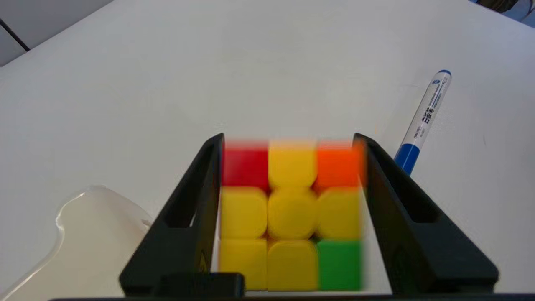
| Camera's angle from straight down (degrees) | 28 |
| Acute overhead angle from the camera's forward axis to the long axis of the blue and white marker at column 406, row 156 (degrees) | 29 |
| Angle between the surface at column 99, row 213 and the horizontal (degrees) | 0 |
